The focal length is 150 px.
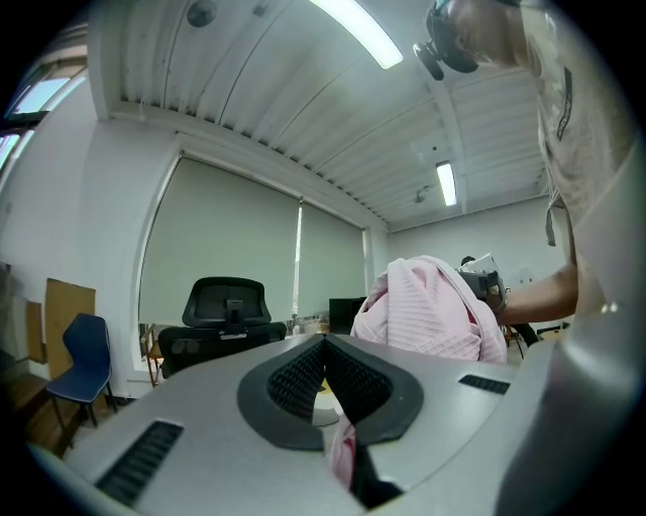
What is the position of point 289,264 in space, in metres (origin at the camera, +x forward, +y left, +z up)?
(2.062, 0.464, -0.075)

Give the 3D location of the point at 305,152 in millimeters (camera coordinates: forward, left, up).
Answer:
(1812, 238, 1447)

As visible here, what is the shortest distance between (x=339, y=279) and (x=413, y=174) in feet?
7.218

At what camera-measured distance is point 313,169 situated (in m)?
2.136

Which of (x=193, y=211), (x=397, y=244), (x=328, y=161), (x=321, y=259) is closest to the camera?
(x=193, y=211)

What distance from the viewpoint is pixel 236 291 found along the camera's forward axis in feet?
1.791

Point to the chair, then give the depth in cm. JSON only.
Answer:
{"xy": [224, 313], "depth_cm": 47.6}

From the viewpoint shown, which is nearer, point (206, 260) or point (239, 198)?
point (206, 260)

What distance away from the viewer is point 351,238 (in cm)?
312.2

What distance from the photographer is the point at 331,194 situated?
247.1cm

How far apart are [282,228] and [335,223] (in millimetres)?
1146

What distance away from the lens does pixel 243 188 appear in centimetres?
171.1

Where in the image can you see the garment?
(434, 307)

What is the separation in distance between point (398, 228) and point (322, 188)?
2408 millimetres

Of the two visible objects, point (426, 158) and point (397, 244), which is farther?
point (397, 244)

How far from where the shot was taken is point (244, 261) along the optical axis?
165.7 cm

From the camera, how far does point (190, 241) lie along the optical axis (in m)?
1.261

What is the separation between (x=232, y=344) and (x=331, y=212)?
2.593m

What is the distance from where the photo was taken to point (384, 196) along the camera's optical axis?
2743 millimetres
